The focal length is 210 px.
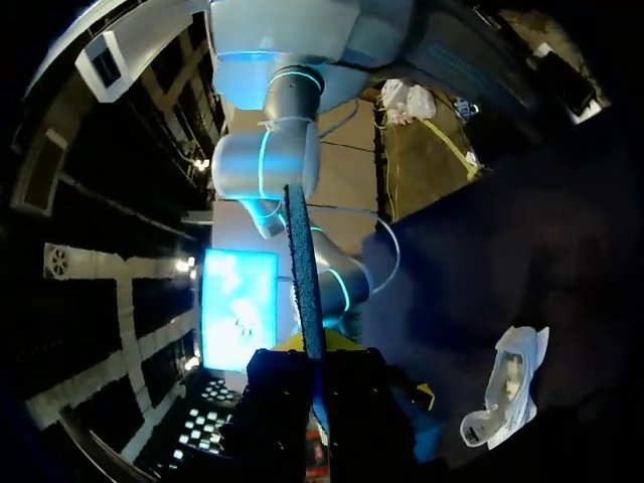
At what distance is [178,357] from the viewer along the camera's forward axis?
17.059 ft

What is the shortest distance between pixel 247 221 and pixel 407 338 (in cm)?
180.3

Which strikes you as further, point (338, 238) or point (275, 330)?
point (338, 238)

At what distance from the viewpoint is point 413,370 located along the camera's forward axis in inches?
22.28

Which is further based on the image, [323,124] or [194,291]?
[194,291]

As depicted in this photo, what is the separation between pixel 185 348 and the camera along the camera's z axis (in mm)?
5665

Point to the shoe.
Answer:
(507, 386)

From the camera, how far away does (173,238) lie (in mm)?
5396

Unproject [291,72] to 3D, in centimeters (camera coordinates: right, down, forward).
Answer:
(-6.0, -36.4, 33.4)

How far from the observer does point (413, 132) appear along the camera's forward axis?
178.0 centimetres

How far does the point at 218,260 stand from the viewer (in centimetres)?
164.6

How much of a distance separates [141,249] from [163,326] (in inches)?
94.93

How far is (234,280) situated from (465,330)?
64.38 inches

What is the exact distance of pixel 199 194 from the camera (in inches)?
250.22

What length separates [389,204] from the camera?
227.6 cm

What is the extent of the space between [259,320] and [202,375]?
6932 mm

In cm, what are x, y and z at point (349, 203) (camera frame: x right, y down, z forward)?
(33.1, -47.9, 234.2)

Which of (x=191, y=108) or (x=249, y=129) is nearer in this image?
(x=249, y=129)
